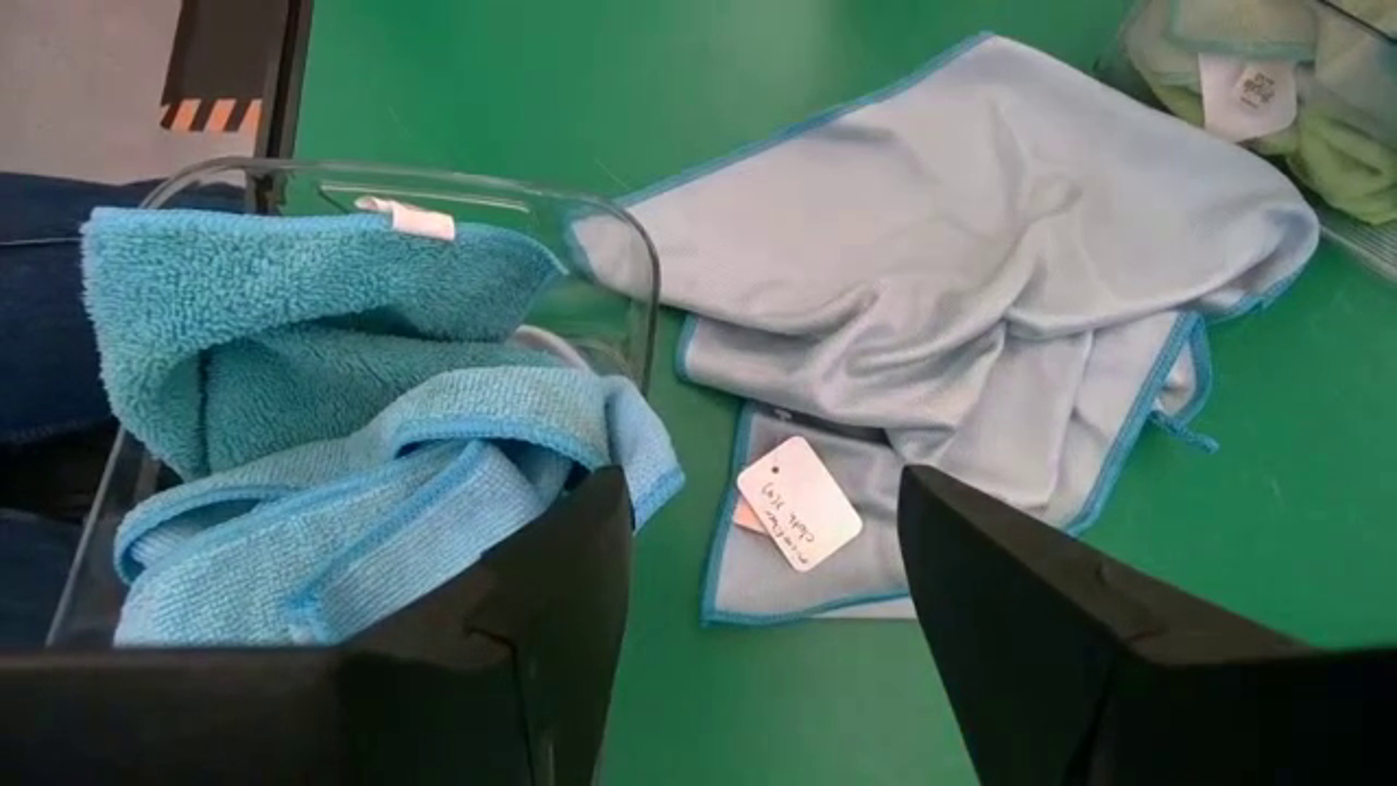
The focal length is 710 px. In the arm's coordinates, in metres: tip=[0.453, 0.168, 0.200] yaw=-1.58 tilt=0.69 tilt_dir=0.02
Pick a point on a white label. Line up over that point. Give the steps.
White label: at (789, 487)
Where the gripper would land: (732, 589)
Offset right in the picture ≈ 0.024 m
Offset up in the picture ≈ 0.041 m
Picture right, in the arm's axes = (cos(yaw), sin(yaw)) = (cos(-1.58), sin(-1.58)) = (-0.009, -1.000)
Picture up, in the arm's axes = (-sin(yaw), cos(yaw)) = (1.000, -0.009)
Move = offset right * picture right + offset up * picture up = 0.024 * (-0.009, -1.000) + 0.041 * (1.000, -0.009) = (0.041, -0.024) m
New position = tip + move = (0.453, 0.168) + (0.041, -0.024) = (0.494, 0.144) m
Length of the move = sqrt(0.041^2 + (-0.024)^2) = 0.048 m
Lined up already (within 0.02 m)? 0.048 >= 0.02, so no
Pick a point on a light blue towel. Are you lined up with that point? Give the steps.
Light blue towel: at (284, 549)
Where the gripper would land: (732, 589)
Offset right in the picture ≈ -0.130 m
Offset up in the picture ≈ 0.004 m
Picture right, in the arm's axes = (cos(yaw), sin(yaw)) = (cos(-1.58), sin(-1.58)) = (-0.009, -1.000)
Picture up, in the arm's axes = (-sin(yaw), cos(yaw)) = (1.000, -0.009)
Move = offset right * picture right + offset up * picture up = -0.130 * (-0.009, -1.000) + 0.004 * (1.000, -0.009) = (0.005, 0.130) m
New position = tip + move = (0.453, 0.168) + (0.005, 0.130) = (0.458, 0.298) m
Length of the move = sqrt(0.005^2 + 0.130^2) = 0.130 m
Lined up (within 0.02 m)? 0.130 >= 0.02, so no
